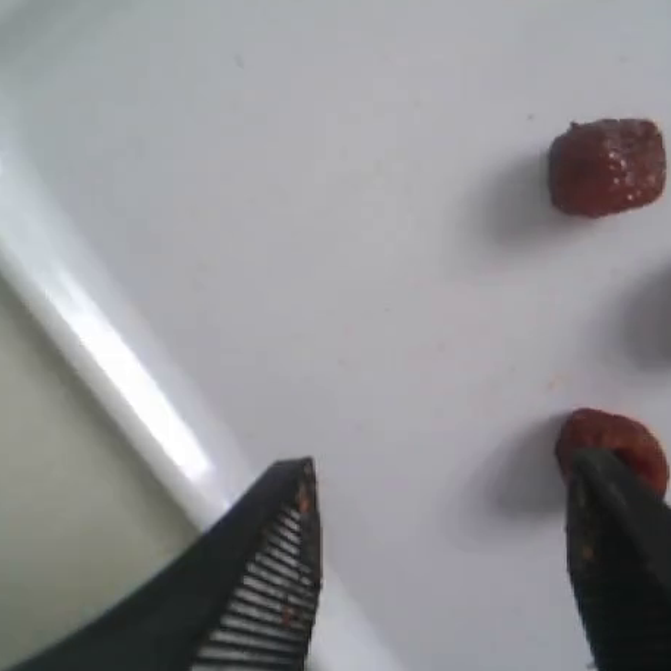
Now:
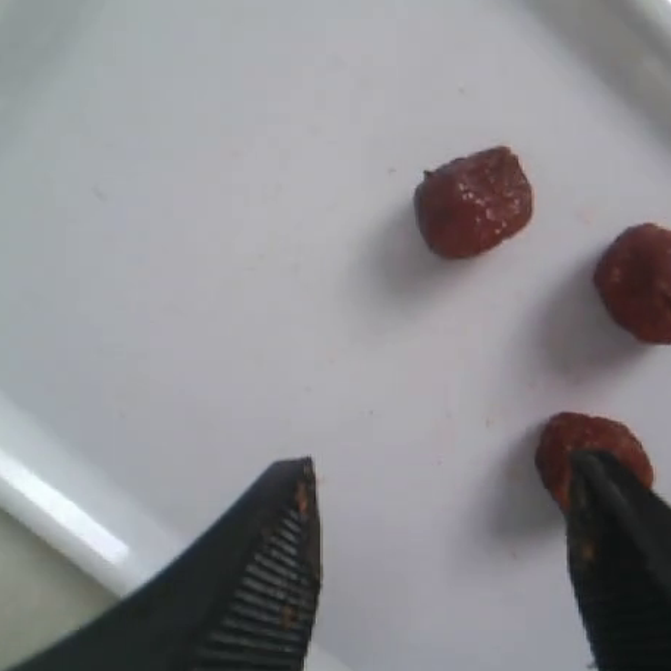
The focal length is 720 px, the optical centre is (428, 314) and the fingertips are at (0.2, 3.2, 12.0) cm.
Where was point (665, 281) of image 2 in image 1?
out of view
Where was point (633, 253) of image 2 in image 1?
out of view
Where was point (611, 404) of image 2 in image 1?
out of view
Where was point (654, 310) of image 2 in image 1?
out of view
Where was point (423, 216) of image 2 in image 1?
[556, 166]
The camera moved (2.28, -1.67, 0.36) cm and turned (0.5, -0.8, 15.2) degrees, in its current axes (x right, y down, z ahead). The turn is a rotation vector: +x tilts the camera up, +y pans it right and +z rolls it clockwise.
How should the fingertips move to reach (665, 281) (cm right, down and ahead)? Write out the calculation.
Match in image 1: out of view, so can't triangulate
Estimated depth ≈ 14.5 cm
Right of the camera = (x - centre x) × depth / focal length = (665 - 428) × 14.5 / 720 = 4.8 cm
Down from the camera = (y - centre y) × depth / focal length = (281 - 314) × 14.5 / 720 = -0.7 cm
From the fingertips = (right, down, depth) - fingertips = (4.8, -0.7, 14.5) - (0.2, 3.2, 12.0) = (4.6, -3.9, 2.5) cm
Between the fingers? no
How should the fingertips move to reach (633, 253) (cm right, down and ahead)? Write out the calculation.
Match in image 1: out of view, so can't triangulate
Estimated depth ≈ 15.0 cm
Right of the camera = (x - centre x) × depth / focal length = (633 - 428) × 15.0 / 720 = 4.3 cm
Down from the camera = (y - centre y) × depth / focal length = (253 - 314) × 15.0 / 720 = -1.3 cm
From the fingertips = (right, down, depth) - fingertips = (4.3, -1.3, 15.0) - (0.2, 3.2, 12.0) = (4.1, -4.5, 3.0) cm
Between the fingers? no
